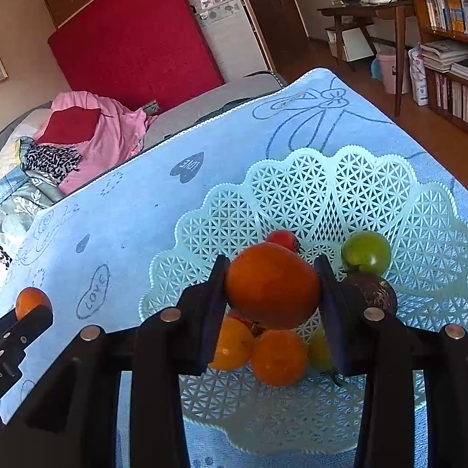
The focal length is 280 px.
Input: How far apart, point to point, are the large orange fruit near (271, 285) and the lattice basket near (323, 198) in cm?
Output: 14.8 cm
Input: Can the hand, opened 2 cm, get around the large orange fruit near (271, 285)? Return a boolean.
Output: false
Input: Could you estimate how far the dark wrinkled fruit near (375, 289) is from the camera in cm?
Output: 14.5 cm
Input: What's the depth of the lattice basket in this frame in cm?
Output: 23.1 cm
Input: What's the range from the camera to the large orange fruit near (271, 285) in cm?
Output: 9.2 cm
